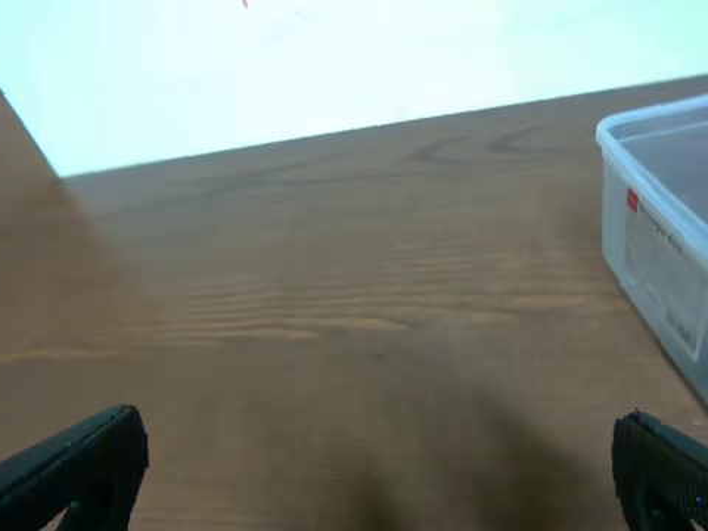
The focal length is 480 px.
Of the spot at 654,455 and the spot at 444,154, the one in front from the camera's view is the spot at 654,455.
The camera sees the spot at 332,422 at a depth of 283 mm.
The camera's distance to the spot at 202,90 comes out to 600 mm.
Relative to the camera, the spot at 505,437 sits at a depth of 249 mm.
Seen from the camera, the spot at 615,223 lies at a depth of 286 mm.
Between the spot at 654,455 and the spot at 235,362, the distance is 297 mm.
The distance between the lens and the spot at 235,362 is 340 mm.
